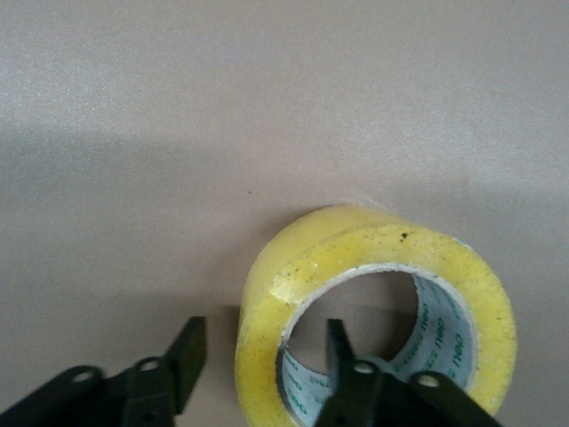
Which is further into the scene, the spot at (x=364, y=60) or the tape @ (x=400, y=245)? The spot at (x=364, y=60)
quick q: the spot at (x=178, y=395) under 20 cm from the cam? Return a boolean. True
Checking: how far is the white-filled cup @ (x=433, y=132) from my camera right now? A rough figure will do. Not in frame
